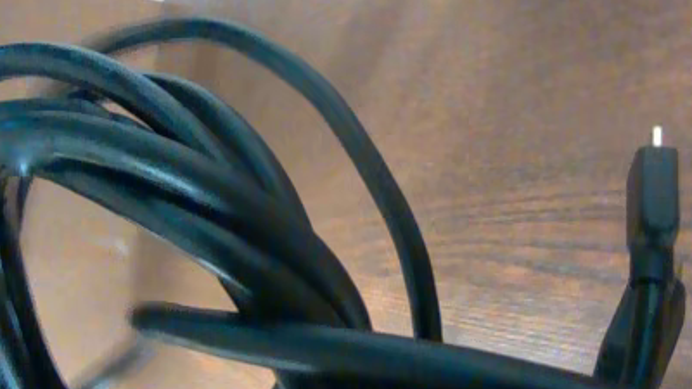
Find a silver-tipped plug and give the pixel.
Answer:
(653, 194)

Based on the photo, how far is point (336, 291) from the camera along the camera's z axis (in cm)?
7.8

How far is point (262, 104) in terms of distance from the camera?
0.496m

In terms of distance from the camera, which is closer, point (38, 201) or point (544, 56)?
point (544, 56)

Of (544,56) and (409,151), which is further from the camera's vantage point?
(409,151)

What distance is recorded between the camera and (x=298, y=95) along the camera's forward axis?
0.437 m

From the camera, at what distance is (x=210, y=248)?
7.1 centimetres

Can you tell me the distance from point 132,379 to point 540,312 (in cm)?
75.3

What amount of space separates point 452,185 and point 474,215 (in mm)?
22

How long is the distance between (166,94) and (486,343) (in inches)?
7.96

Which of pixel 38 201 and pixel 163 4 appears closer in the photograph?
pixel 38 201

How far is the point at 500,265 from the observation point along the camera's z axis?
0.245 m

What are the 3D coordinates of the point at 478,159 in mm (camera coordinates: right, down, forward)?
(62, -16, 263)

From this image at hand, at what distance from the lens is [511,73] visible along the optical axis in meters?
0.252

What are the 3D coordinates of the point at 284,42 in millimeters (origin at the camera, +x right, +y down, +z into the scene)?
(-52, -129, 477)

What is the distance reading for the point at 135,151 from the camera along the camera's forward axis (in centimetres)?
7.3

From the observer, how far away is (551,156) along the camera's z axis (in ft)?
0.748

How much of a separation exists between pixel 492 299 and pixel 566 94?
9.3 centimetres
